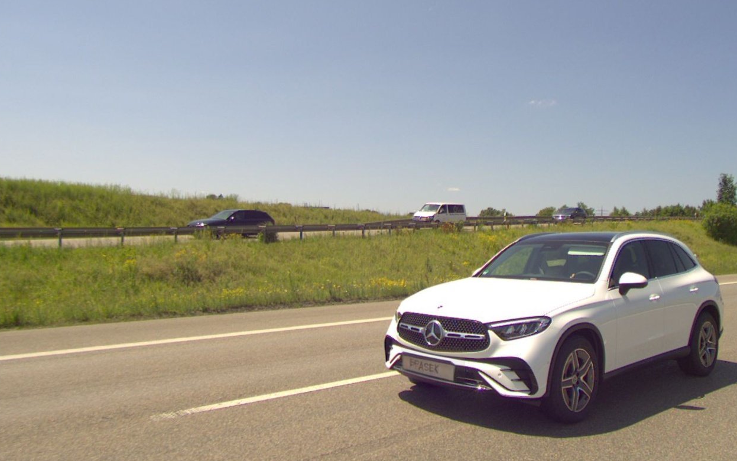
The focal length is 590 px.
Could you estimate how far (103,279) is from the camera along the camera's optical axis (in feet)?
54.3

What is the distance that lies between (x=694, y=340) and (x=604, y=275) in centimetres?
176

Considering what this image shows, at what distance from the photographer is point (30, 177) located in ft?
103

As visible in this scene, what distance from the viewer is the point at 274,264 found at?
21153 millimetres

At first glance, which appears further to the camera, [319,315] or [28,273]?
[28,273]

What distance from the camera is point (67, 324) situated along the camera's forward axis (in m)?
10.9

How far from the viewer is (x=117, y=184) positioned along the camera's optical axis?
114 ft

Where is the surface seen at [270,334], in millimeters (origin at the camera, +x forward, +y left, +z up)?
(9729, 1637, -1672)

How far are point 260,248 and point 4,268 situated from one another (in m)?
9.27

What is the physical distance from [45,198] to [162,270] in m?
17.3

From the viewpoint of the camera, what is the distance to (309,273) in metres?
21.3

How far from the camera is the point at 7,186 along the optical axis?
30.1m

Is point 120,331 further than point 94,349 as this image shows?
Yes

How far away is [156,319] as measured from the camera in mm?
11556

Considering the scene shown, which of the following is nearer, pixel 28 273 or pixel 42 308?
pixel 42 308

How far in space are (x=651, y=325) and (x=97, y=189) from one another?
109 ft

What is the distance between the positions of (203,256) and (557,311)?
16514 mm

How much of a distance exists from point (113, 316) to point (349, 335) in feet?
17.6

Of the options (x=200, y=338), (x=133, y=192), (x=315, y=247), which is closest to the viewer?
(x=200, y=338)

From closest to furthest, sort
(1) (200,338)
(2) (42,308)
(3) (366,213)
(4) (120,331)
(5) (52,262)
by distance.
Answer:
(1) (200,338) < (4) (120,331) < (2) (42,308) < (5) (52,262) < (3) (366,213)

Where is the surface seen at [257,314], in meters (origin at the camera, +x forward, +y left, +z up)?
(12.33, 2.35, -1.71)

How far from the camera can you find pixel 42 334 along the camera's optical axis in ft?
31.4

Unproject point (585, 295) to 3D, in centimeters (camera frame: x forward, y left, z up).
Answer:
(527, -195, -57)
